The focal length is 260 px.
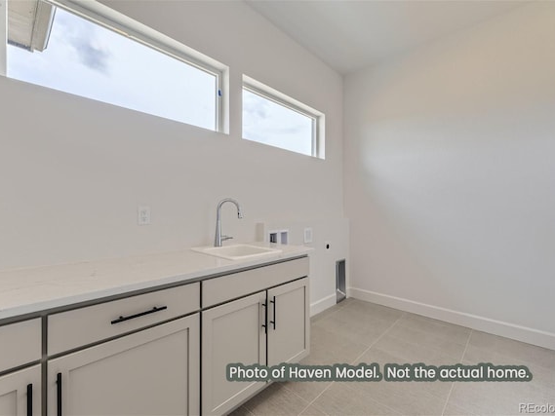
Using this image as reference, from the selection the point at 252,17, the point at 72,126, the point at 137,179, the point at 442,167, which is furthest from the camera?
the point at 442,167

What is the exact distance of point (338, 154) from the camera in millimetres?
3423

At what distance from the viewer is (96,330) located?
0.92 metres

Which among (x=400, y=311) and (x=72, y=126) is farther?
(x=400, y=311)

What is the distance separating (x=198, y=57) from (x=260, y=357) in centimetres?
211

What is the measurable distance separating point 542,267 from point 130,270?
10.2 feet

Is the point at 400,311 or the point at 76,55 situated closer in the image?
the point at 76,55

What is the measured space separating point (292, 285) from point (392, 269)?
5.99ft

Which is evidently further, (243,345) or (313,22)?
(313,22)

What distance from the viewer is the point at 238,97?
2154 millimetres

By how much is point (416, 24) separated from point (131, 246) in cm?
311

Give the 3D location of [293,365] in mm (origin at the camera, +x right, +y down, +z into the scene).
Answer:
(103, 1087, 1817)

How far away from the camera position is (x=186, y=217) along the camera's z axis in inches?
70.9

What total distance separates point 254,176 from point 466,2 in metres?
2.34

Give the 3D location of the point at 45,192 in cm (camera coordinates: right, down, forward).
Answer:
(-113, -8, 125)

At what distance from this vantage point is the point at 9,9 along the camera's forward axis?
123cm

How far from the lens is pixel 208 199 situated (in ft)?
6.34

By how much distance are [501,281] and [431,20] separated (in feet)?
8.16

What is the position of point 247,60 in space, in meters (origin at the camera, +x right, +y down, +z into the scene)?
(-0.26, -1.26, 2.24)

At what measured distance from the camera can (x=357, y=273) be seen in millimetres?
3359

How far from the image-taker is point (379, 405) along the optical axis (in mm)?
1568

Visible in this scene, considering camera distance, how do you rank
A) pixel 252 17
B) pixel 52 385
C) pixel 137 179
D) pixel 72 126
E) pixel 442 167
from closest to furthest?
pixel 52 385 → pixel 72 126 → pixel 137 179 → pixel 252 17 → pixel 442 167

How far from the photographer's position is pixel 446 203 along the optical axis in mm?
2741
